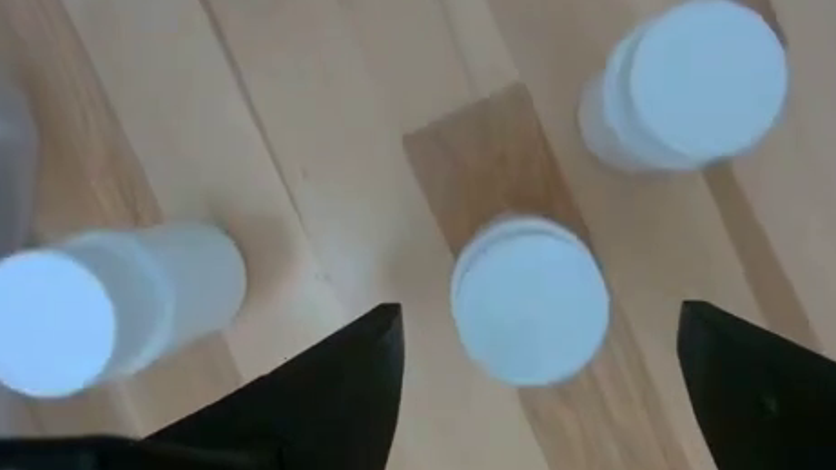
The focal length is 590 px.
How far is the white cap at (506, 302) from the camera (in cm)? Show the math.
Physical size ≈ 3.6 cm
Edge pixels: (452, 302), (608, 302)
Size in pixels = 608 - 452 = 156 px
Distance = focal length · physical size / size in pixels = 590 · 3.6 / 156 = 13.6 cm
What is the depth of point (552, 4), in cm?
19.9
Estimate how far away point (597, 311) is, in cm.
13.5
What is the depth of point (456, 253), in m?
0.205
